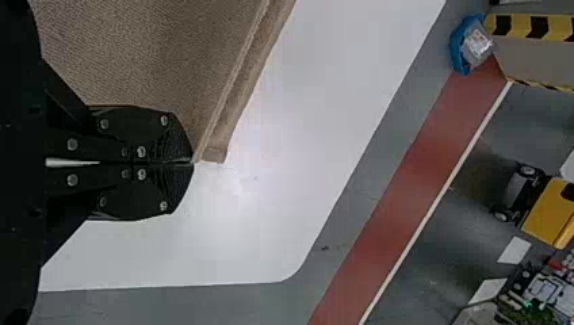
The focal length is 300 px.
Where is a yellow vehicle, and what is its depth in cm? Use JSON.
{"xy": [536, 206], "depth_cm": 339.1}
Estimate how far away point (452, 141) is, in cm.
236.9
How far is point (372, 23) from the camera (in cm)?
34.7
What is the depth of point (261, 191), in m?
0.36
